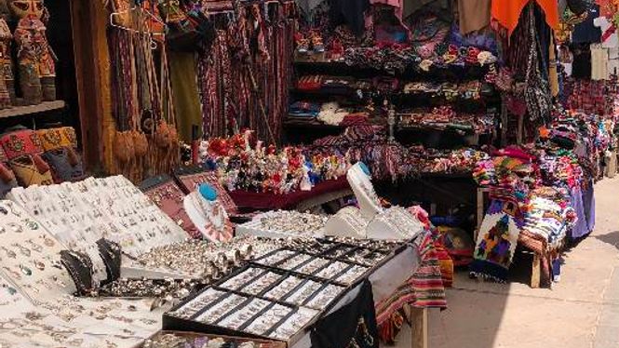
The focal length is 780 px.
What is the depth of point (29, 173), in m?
3.781
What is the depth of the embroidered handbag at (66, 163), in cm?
411.7
